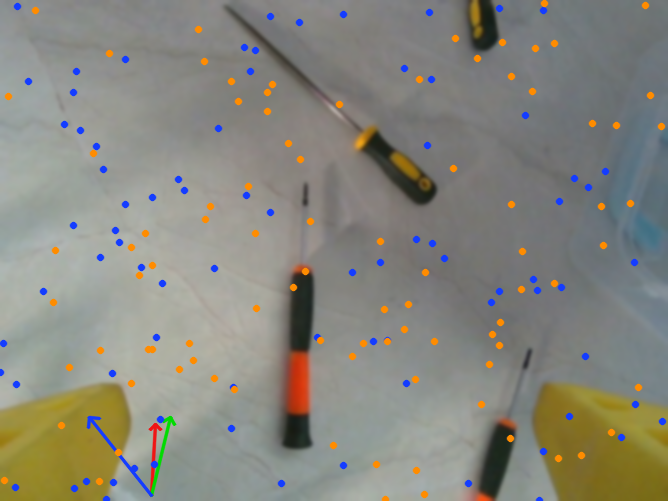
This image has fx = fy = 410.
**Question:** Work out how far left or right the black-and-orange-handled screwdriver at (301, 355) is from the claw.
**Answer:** left: 1.5 cm

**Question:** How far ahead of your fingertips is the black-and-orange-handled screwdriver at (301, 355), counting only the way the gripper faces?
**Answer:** approx. 10.4 cm

